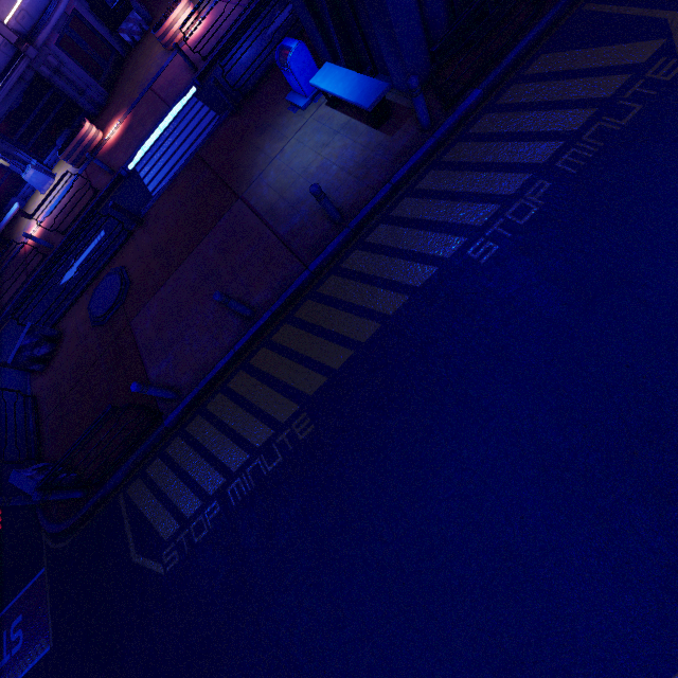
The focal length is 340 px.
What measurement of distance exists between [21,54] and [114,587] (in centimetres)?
2246

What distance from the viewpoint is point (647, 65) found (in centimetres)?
561

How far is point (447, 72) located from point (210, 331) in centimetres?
793

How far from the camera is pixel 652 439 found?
414 centimetres

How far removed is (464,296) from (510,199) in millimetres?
1939

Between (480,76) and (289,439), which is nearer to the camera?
(289,439)

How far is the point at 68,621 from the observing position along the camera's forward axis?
25.2 feet

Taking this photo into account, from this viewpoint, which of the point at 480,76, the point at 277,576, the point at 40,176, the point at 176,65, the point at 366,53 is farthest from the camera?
the point at 40,176

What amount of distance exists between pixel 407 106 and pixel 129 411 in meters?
10.0

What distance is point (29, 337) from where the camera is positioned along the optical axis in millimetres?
11383

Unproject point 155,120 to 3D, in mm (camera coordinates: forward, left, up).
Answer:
(14359, 7785, 9266)

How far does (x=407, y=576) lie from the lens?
4.87 meters

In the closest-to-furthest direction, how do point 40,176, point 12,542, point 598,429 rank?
point 598,429, point 12,542, point 40,176

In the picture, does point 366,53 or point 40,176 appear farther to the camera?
point 40,176

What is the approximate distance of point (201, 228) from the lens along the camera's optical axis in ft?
32.8

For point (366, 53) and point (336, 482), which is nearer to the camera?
point (336, 482)

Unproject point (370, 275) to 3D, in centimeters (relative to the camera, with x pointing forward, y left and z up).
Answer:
(686, -63, 128)

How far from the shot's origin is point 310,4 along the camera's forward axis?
819cm

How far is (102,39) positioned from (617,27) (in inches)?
959

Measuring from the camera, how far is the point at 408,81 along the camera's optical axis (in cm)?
630

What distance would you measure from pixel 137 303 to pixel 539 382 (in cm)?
1068

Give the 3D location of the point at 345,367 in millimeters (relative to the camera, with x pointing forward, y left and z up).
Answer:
(6449, -131, -534)

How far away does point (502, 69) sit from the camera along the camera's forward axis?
266 inches
